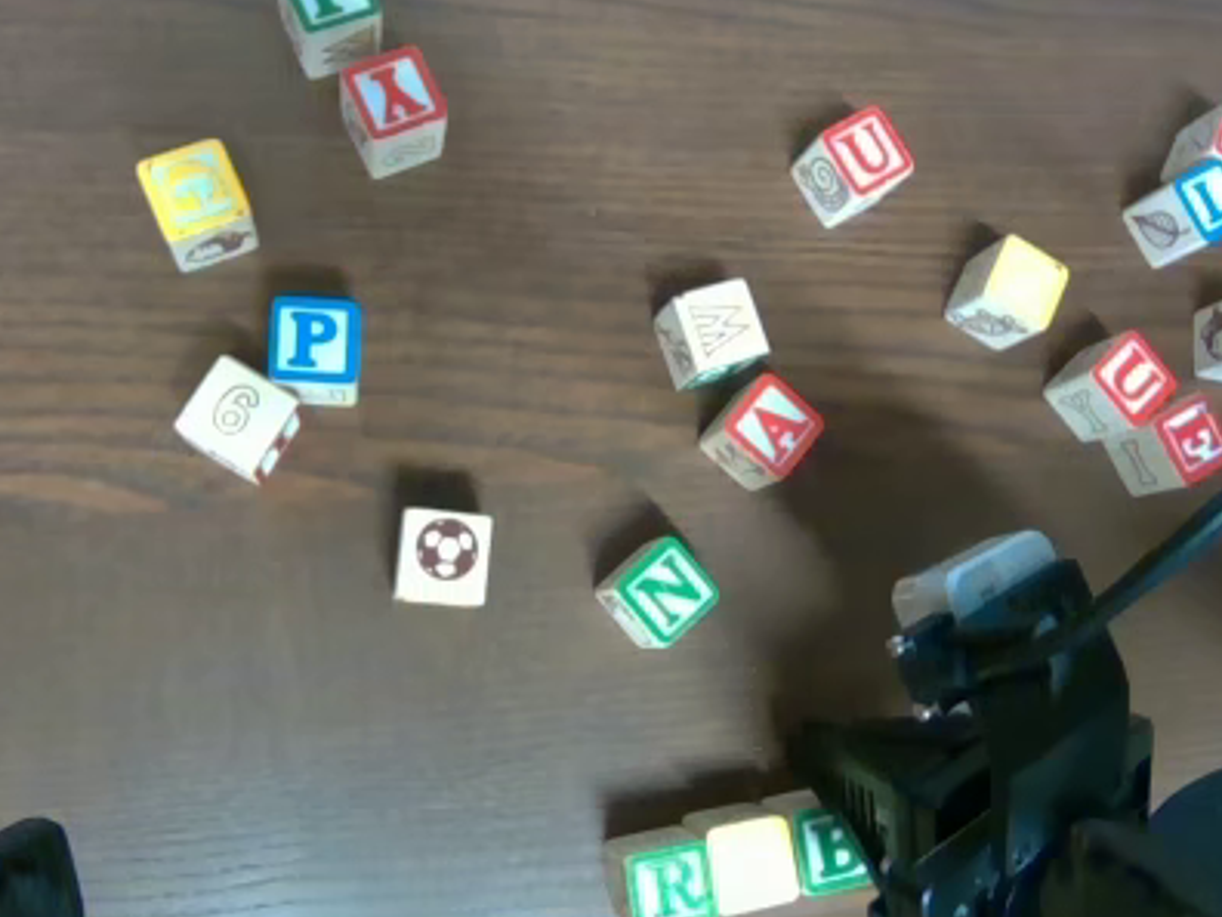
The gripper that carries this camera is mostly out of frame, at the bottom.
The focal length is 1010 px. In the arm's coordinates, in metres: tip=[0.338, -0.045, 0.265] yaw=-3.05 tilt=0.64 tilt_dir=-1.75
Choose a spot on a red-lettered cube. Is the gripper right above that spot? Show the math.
Red-lettered cube: pixel (763, 433)
Where the gripper would land: (397, 737)
Error right in the image ≈ 0.127 m
Error up in the image ≈ 0.111 m
Image right, in the arm's axes = (cos(yaw), sin(yaw)) = (cos(-3.05), sin(-3.05)) = (-0.996, -0.091)
Image up, in the arm's axes = (-sin(yaw), cos(yaw)) = (0.091, -0.996)
Move = error right · image right + error up · image up = 0.127 · (-0.996, -0.091) + 0.111 · (0.091, -0.996) = (-0.116, -0.122) m
New position = tip + move = (0.338, -0.045) + (-0.116, -0.122) = (0.222, -0.167) m
Length of the move = √((-0.116)² + (-0.122)²) = 0.168 m
Lined up (within 0.02 m)? 0.168 ≥ 0.02, so no
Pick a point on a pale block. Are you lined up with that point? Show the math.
Pale block: pixel (748, 838)
Where the gripper would land: (397, 737)
Error right in the image ≈ 0.120 m
Error up in the image ≈ -0.032 m
Image right, in the arm's axes = (cos(yaw), sin(yaw)) = (cos(-3.05), sin(-3.05)) = (-0.996, -0.091)
Image up, in the arm's axes = (-sin(yaw), cos(yaw)) = (0.091, -0.996)
Move = error right · image right + error up · image up = 0.120 · (-0.996, -0.091) + (-0.032) · (0.091, -0.996) = (-0.122, 0.021) m
New position = tip + move = (0.338, -0.045) + (-0.122, 0.021) = (0.216, -0.024) m
Length of the move = √((-0.122)² + 0.021²) = 0.124 m
Lined up (within 0.02 m)? 0.124 ≥ 0.02, so no
